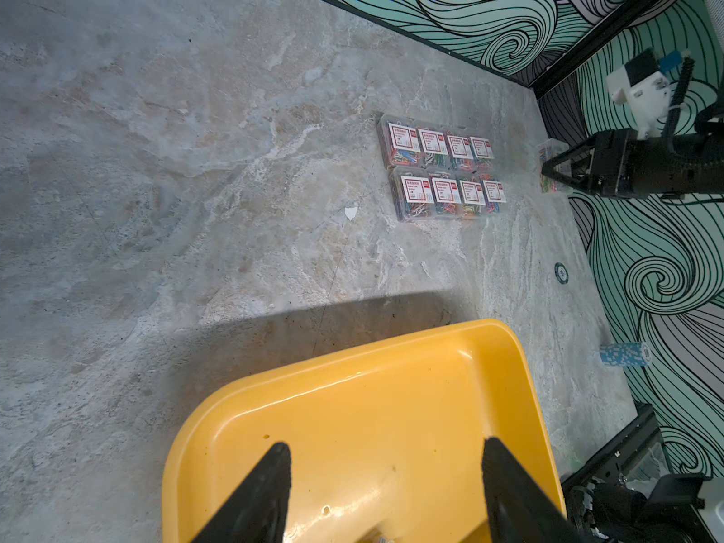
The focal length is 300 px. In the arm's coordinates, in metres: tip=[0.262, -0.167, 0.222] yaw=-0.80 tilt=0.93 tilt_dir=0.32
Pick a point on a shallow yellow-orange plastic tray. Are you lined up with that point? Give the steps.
Shallow yellow-orange plastic tray: pixel (384, 413)
Where the gripper would land if lowered straight down: (266, 413)
Gap right in the picture: about 0.117 m
Gap up in the picture: about -0.004 m
Picture right, in the arm's axes = (cos(yaw), sin(yaw)) = (cos(-0.80), sin(-0.80)) = (0.697, -0.717)
Picture up, in the arm's axes = (-sin(yaw), cos(yaw)) = (0.717, 0.697)
Move = gap right * picture right + gap up * picture up = 0.117 * (0.697, -0.717) + (-0.004) * (0.717, 0.697) = (0.079, -0.087) m
Goal = tip + move = (0.262, -0.167) + (0.079, -0.087) = (0.341, -0.254) m
Length of the move = sqrt(0.079^2 + (-0.087)^2) = 0.118 m
Lined up (within 0.02 m)? 0.118 >= 0.02, so no
